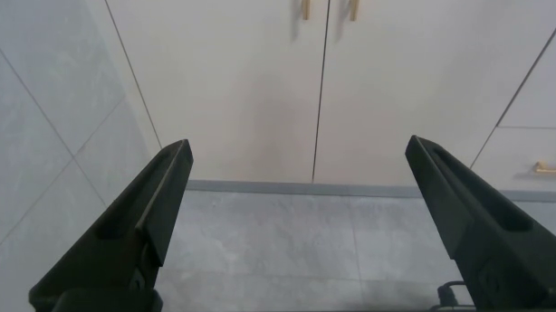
<question>What distance is there between the surface at (350, 261) and the surface at (202, 57)? Use a full sentence.</question>
<answer>The segment joining the surface at (350, 261) and the surface at (202, 57) has a length of 25.3 inches.</answer>
<question>What's the z-distance of the surface at (46, 143) from the camera? Use a full sentence.</question>
<answer>The surface at (46, 143) has a depth from the camera of 18.4 inches.</answer>
<question>Give me the range from the camera to the surface at (125, 43). Use a full sentence.</question>
<answer>The distance from the camera to the surface at (125, 43) is 23.5 inches.</answer>
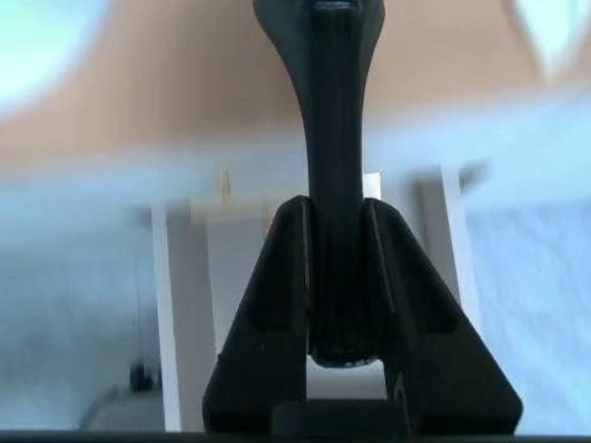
<question>What distance is there between the surface at (211, 343) and the surface at (64, 286)? Use a full sentence.</question>
<answer>The segment joining the surface at (211, 343) and the surface at (64, 286) has a length of 27.1 inches.</answer>
<question>What's the z-distance of the surface at (64, 286) from the camera? Use a full sentence.</question>
<answer>The surface at (64, 286) has a depth from the camera of 42.0 inches.</answer>
<question>Give me the range from the camera to the surface at (207, 53). Use a full sentence.</question>
<answer>The distance from the camera to the surface at (207, 53) is 8.4 inches.</answer>
